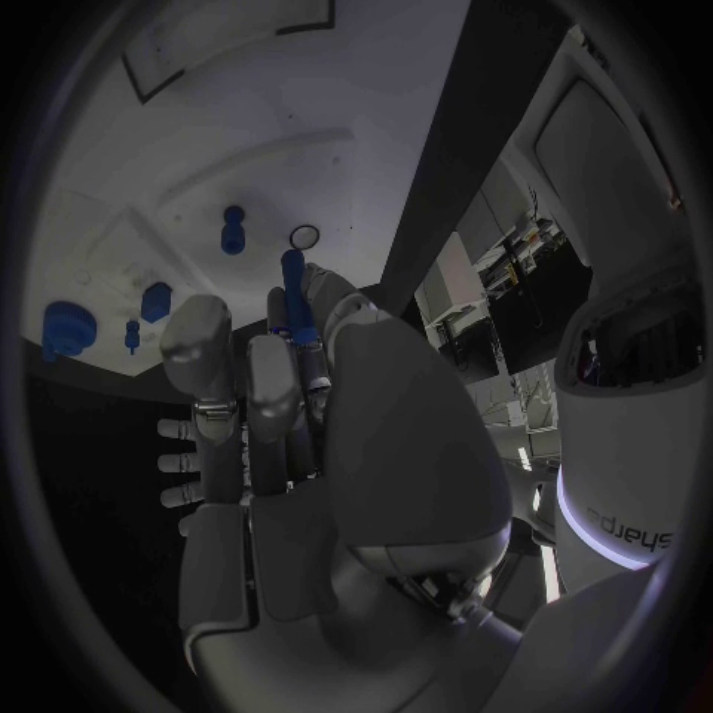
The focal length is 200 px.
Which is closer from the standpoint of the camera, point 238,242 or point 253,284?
point 238,242

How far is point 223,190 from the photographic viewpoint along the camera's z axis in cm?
7.8

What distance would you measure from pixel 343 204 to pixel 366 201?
21mm

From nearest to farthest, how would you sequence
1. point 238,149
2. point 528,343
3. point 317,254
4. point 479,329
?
point 238,149 < point 317,254 < point 528,343 < point 479,329

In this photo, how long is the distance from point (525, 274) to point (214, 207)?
1.096m

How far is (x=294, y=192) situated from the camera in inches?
3.84

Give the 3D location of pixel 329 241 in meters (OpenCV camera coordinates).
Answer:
(-0.017, -0.071, 0.146)

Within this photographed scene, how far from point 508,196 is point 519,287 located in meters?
0.360

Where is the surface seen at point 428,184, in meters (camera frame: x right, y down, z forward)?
(0.060, -0.106, 0.128)

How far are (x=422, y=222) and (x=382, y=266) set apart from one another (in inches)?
2.47

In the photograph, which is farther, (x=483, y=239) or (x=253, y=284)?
(x=483, y=239)

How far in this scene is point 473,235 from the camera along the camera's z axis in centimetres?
84.0

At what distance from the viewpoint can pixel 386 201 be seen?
0.134 meters

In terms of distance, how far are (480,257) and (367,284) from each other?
92.2cm

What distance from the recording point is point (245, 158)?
70 millimetres

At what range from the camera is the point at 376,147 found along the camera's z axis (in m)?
0.093

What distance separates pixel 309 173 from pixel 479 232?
41.35 inches

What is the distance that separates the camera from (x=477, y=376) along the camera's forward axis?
1.370 m

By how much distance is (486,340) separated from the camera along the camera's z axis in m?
1.263

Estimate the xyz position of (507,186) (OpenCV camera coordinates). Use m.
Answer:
(0.660, -0.574, 0.577)

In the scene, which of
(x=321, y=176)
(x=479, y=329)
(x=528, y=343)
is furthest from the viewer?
(x=479, y=329)

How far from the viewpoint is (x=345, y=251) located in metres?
0.167
